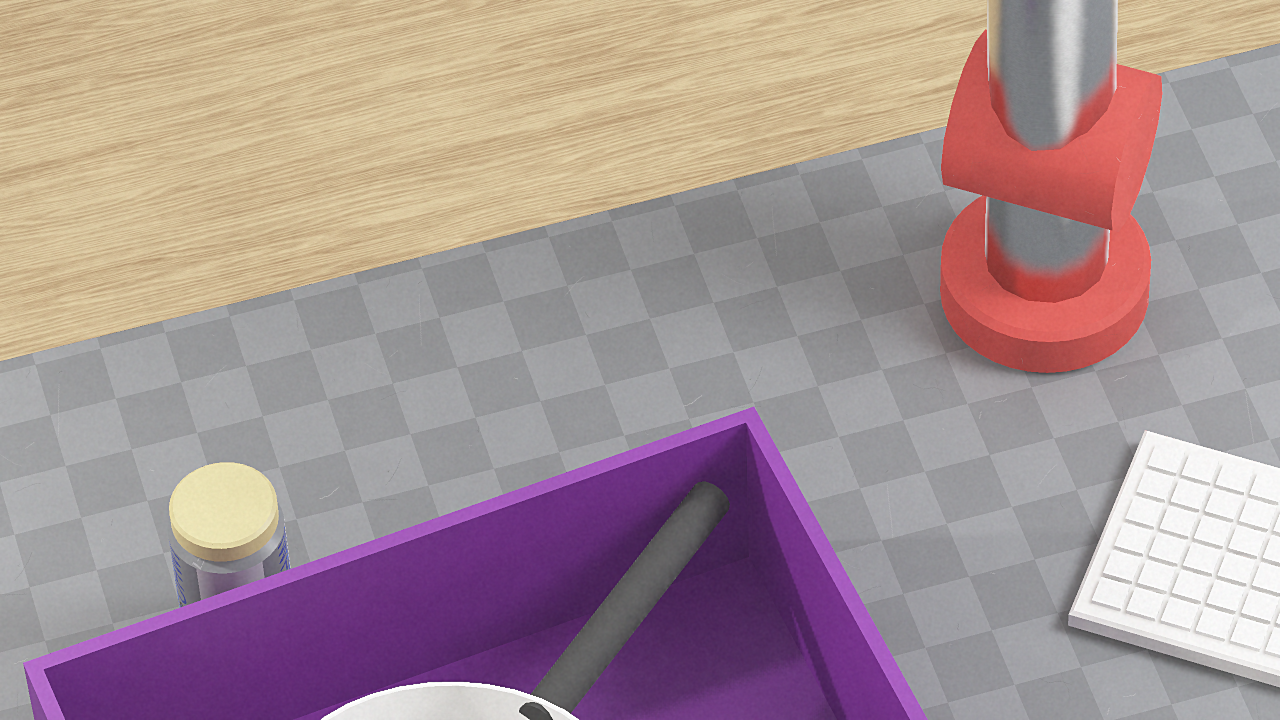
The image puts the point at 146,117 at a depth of 14 feet.
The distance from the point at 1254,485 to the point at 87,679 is 2 feet.
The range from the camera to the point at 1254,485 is 10 feet.
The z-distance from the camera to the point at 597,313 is 10 feet.
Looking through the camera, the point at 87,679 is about 9 feet away.
